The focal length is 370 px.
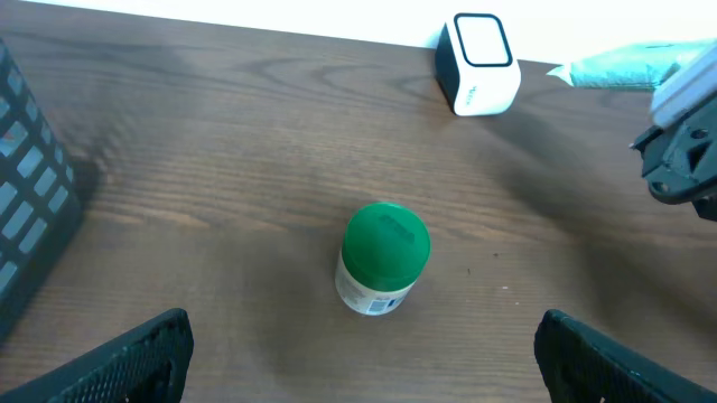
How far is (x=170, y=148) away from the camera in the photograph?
1.301 ft

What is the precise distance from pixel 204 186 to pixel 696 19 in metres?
0.76

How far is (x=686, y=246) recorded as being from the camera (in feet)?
1.38

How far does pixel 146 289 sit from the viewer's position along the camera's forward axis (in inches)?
12.11

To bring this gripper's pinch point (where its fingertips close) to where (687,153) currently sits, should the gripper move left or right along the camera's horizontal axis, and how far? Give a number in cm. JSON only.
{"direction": "right", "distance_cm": 16.0}

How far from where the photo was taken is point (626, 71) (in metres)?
0.25

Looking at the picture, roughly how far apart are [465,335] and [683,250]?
304 mm

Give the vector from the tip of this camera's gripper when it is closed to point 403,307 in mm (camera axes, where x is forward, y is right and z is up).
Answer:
(236, 39, -62)

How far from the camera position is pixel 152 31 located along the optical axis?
508 mm

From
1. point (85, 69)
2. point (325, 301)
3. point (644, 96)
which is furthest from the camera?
point (644, 96)

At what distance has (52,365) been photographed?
266 mm

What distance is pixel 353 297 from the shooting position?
300mm

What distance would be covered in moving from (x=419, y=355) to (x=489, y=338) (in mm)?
68

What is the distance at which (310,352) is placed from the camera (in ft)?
0.98

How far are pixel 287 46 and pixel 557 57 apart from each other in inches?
17.55

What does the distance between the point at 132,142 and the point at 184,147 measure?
0.178ft

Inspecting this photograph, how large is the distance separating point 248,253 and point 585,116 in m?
0.51

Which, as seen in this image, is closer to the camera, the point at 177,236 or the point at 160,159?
the point at 177,236

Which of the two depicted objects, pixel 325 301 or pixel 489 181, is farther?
pixel 489 181

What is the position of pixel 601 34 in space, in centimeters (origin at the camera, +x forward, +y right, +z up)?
(57.7, 38.4, 26.9)

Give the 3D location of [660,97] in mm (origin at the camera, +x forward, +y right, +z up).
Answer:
(175, 145, 51)

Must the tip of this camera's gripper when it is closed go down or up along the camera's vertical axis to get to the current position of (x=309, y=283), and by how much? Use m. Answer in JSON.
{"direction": "down", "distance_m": 0.041}

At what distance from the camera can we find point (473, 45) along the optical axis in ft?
1.53

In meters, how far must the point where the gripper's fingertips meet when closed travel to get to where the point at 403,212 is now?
0.20

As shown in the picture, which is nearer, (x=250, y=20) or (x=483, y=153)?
(x=483, y=153)

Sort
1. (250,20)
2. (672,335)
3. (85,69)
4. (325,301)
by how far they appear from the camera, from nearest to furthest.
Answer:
1. (325,301)
2. (672,335)
3. (85,69)
4. (250,20)

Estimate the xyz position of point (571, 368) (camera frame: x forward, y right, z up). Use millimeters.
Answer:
(81, 47, -37)
